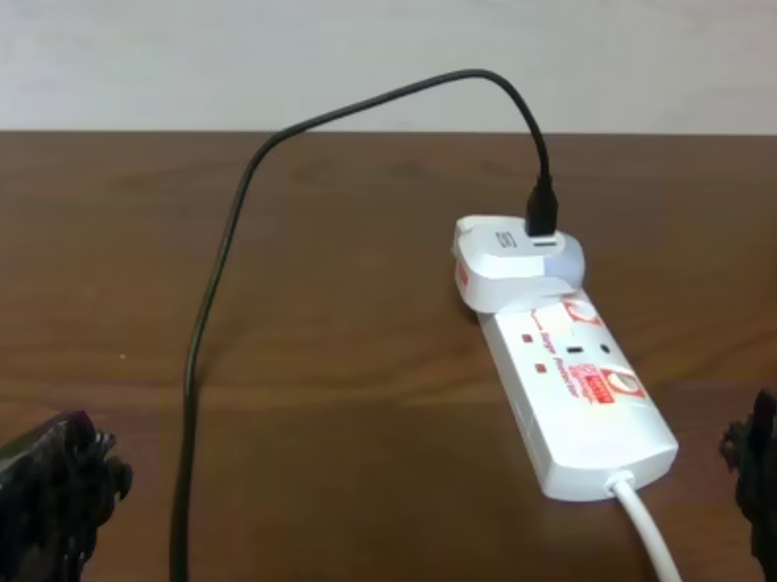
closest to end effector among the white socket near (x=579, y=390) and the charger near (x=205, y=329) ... the white socket
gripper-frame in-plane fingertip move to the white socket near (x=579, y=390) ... right by 8.2 cm, down by 12.6 cm
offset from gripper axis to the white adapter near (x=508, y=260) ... right by 5.3 cm, down by 8.5 cm
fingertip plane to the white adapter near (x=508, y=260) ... 22.9 cm
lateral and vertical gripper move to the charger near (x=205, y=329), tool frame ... left by 11.5 cm, down by 13.2 cm
